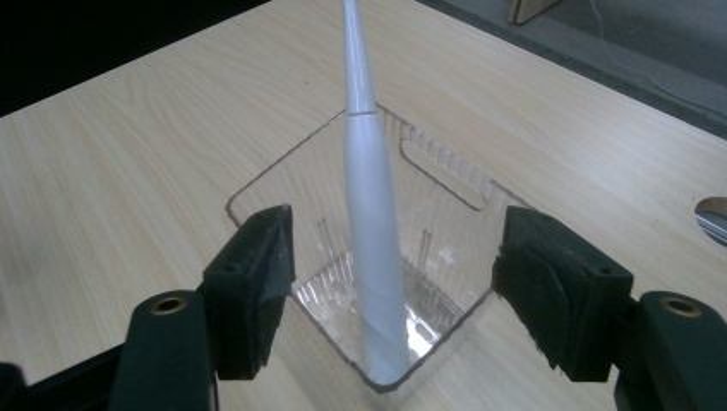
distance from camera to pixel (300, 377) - 224 mm
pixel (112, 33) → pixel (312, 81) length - 322 mm
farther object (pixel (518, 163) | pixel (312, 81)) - pixel (312, 81)
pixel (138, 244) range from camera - 287 mm
